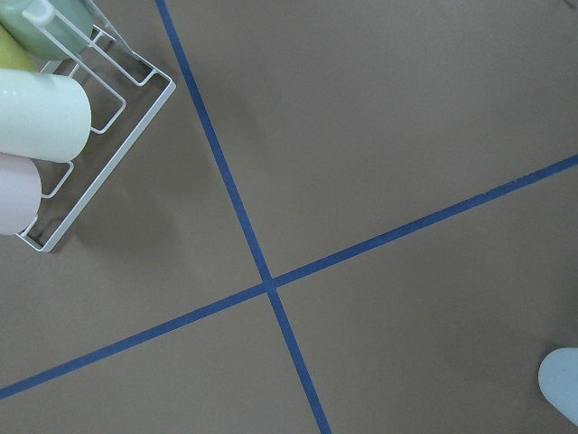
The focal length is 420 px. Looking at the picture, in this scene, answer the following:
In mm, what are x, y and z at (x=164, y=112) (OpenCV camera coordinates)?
(-135, -116, 456)

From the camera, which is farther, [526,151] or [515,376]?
[526,151]

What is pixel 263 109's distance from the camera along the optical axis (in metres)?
0.449

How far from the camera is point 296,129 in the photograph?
443 millimetres

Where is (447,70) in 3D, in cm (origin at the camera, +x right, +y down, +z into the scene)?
(16.6, -15.7, 44.1)

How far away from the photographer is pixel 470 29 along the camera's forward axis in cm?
44.5

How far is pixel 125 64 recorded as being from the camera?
18.23 inches

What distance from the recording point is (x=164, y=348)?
42.1 centimetres

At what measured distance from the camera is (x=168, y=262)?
0.433 m

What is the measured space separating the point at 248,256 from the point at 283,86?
0.185m

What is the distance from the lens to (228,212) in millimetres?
436

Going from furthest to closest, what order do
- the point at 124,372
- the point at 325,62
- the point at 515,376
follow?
the point at 325,62 → the point at 124,372 → the point at 515,376

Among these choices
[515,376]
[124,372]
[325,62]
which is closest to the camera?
[515,376]

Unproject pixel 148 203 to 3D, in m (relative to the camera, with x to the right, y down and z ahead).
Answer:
(-0.148, -0.016, 0.443)

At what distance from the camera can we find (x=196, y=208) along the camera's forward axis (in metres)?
0.439

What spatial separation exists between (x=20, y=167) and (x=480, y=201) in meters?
0.421

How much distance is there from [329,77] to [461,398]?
0.346 m

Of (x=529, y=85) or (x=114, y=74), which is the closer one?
(x=529, y=85)

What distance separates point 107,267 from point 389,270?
0.947ft

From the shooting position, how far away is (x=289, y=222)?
1.411 ft

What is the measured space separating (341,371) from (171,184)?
0.842 ft

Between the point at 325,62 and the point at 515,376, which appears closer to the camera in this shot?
the point at 515,376

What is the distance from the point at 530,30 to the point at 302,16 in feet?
0.794
